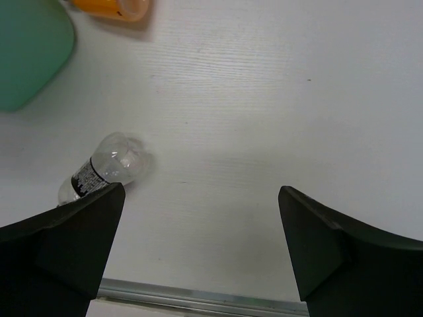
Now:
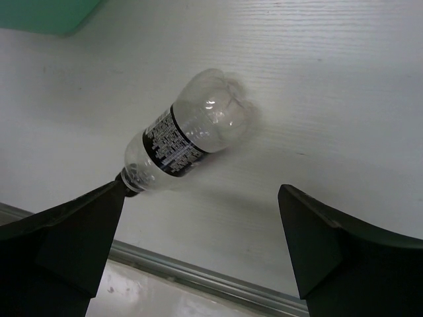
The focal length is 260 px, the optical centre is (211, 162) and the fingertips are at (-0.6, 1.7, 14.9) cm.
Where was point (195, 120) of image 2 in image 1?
[106, 164]
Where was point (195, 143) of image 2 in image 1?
[107, 180]
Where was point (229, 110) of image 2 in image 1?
[127, 157]
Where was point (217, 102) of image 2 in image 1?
[119, 152]
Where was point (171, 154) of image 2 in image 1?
[91, 189]
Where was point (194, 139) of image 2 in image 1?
[108, 176]
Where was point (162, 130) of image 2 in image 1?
[84, 173]
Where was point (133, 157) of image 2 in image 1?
[65, 194]
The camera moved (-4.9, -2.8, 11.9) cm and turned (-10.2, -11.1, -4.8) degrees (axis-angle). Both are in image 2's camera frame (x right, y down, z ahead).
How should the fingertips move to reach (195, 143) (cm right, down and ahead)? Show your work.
In image 1: (107, 180)
Lens distortion: small
Without the rotation = (107, 180) rotated by (10.2, 11.1, 4.8) degrees = (162, 127)
Disparity in x = 162 − 195 = -33 px
Pixels from centre = 162 − 211 = -49 px
Depth = (focal length × move right − pixels from centre × move ahead) ÷ disparity = (260 × (-4.9) − (-49) × 11.9) ÷ (-33) = (-1274 − (-583.1)) ÷ (-33) = -690.9 ÷ (-33) = 20.9 cm
Right of the camera = (x − centre x) × depth ÷ focal length = (195 − 211) × 20.9 ÷ 260 = -1.3 cm
Down from the camera = (y − centre y) × depth ÷ focal length = (143 − 162) × 20.9 ÷ 260 = -1.5 cm
From the fingertips = (right, down, depth) − fingertips = (-1.3, -1.5, 20.9) − (-0.6, 1.7, 14.9) = (-0.7, -3.2, 6.0) cm
Would closing now pinch that exact spot? no
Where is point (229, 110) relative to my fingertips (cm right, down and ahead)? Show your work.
In image 1: (127, 157)
Lens distortion: small
Without the rotation = (127, 157) rotated by (10.2, 11.1, 4.8) degrees = (181, 106)
Disparity in x = 181 − 229 = -48 px
Pixels from centre = 181 − 211 = -30 px
Depth = (focal length × move right − pixels from centre × move ahead) ÷ disparity = (260 × (-4.9) − (-30) × 11.9) ÷ (-48) = (-1274 − (-357)) ÷ (-48) = -917 ÷ (-48) = 19.1 cm
Right of the camera = (x − centre x) × depth ÷ focal length = (229 − 211) × 19.1 ÷ 260 = 1.3 cm
Down from the camera = (y − centre y) × depth ÷ focal length = (110 − 162) × 19.1 ÷ 260 = -3.8 cm
From the fingertips = (right, down, depth) − fingertips = (1.3, -3.8, 19.1) − (-0.6, 1.7, 14.9) = (1.9, -5.5, 4.2) cm
Would closing now pinch that exact spot? no
